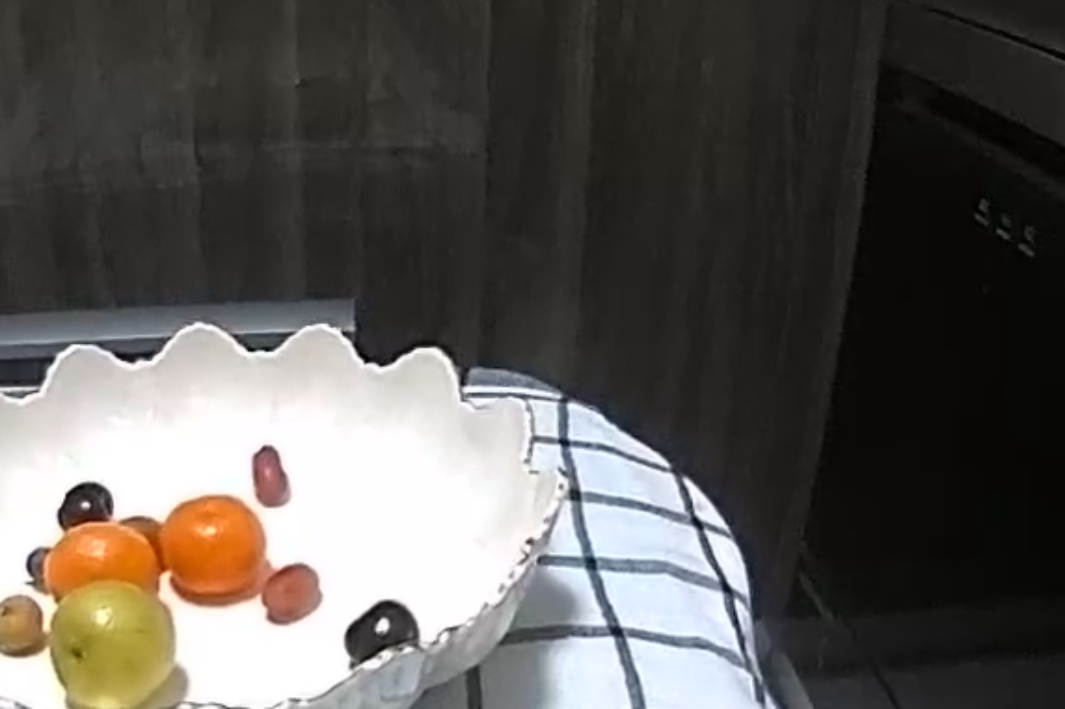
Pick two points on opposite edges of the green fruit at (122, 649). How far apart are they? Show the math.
True span: about 4.6 cm
Edge pixels: (51, 649), (175, 649)
Span in pixels = 175 - 51 = 124 px
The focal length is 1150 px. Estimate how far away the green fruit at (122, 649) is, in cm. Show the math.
Distance from the camera = focal length * true span / span in pixels = 1150 * 4.6 / 124 = 42.7 cm
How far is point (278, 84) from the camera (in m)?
0.802
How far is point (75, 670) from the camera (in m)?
0.404
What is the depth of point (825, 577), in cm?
96.2
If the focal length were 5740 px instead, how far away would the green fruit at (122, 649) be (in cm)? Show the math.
Distance from the camera = focal length * true span / span in pixels = 5740 * 4.6 / 124 = 212.9 cm
